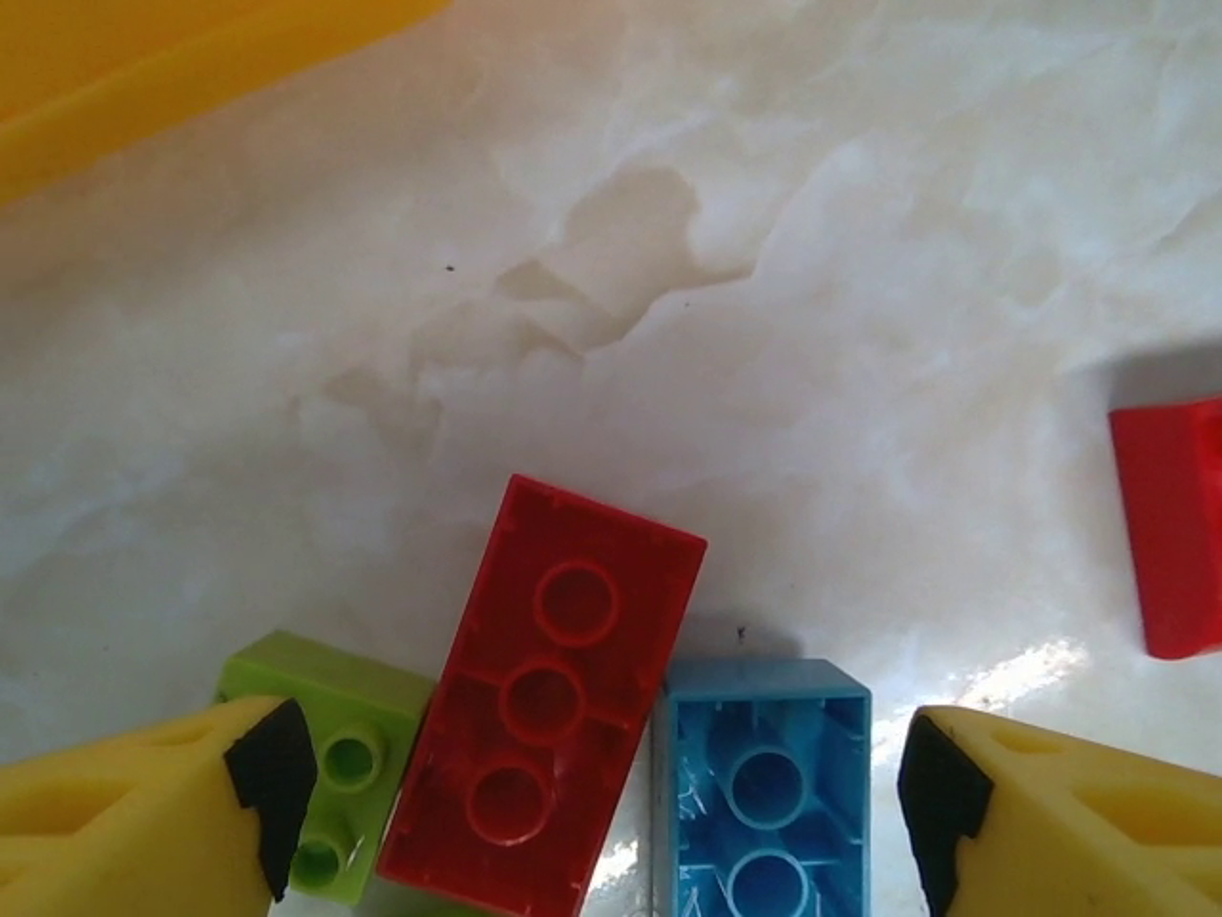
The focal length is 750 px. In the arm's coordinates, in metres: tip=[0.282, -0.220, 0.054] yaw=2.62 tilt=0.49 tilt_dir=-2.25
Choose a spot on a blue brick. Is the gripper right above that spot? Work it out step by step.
Blue brick: at (760, 740)
Where the gripper would land: (592, 691)
Gap right in the image ≈ 0.026 m
Gap up in the image ≈ -0.008 m
Image right, in the arm's axes = (cos(yaw), sin(yaw)) = (cos(2.62), sin(2.62)) = (-0.867, 0.498)
Image up, in the arm's axes = (-sin(yaw), cos(yaw)) = (-0.498, -0.867)
Move = gap right × image right + gap up × image up = 0.026 × (-0.867, 0.498) + (-0.008) × (-0.498, -0.867) = (-0.019, 0.020) m
Target = tip + move = (0.282, -0.220) + (-0.019, 0.020) = (0.263, -0.200) m
Distance to move = √((-0.019)² + 0.020²) = 0.028 m
Lined up (within 0.02 m)? 0.028 ≥ 0.02, so no
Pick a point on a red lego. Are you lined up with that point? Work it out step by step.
Red lego: at (558, 660)
Where the gripper would land: (592, 691)
Gap right in the image ≈ -0.005 m
Gap up in the image ≈ 0.005 m
Image right, in the arm's axes = (cos(yaw), sin(yaw)) = (cos(2.62), sin(2.62)) = (-0.867, 0.498)
Image up, in the arm's axes = (-sin(yaw), cos(yaw)) = (-0.498, -0.867)
Move = gap right × image right + gap up × image up = -0.005 × (-0.867, 0.498) + 0.005 × (-0.498, -0.867) = (0.002, -0.007) m
Target = tip + move = (0.282, -0.220) + (0.002, -0.007) = (0.284, -0.227) m
Distance to move = √(0.002² + (-0.007)²) = 0.007 m
Lined up (within 0.02 m)? 0.007 < 0.02, so yes
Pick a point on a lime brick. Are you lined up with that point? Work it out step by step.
Lime brick: at (363, 705)
Where the gripper would land: (592, 691)
Gap right in the image ≈ -0.036 m
Gap up in the image ≈ -0.002 m
Image right, in the arm's axes = (cos(yaw), sin(yaw)) = (cos(2.62), sin(2.62)) = (-0.867, 0.498)
Image up, in the arm's axes = (-sin(yaw), cos(yaw)) = (-0.498, -0.867)
Move = gap right × image right + gap up × image up = -0.036 × (-0.867, 0.498) + (-0.002) × (-0.498, -0.867) = (0.032, -0.016) m
Target = tip + move = (0.282, -0.220) + (0.032, -0.016) = (0.314, -0.236) m
Distance to move = √(0.032² + (-0.016)²) = 0.036 m
Lined up (within 0.02 m)? 0.036 ≥ 0.02, so no
